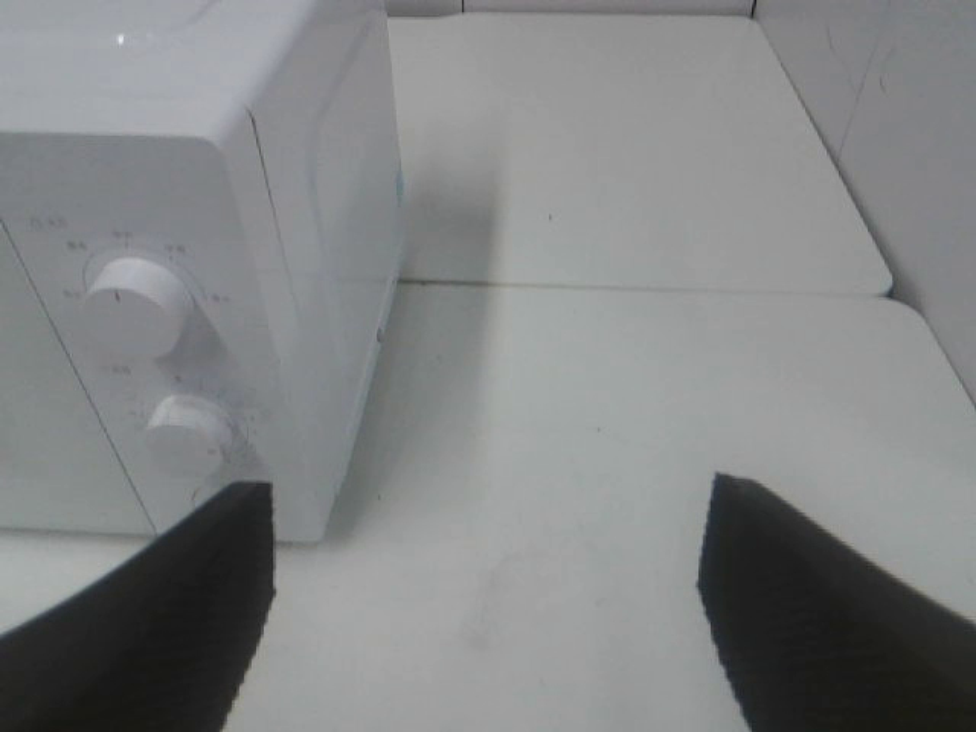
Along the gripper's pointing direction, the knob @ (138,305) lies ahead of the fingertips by 6.9 inches.
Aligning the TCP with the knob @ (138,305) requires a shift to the left.
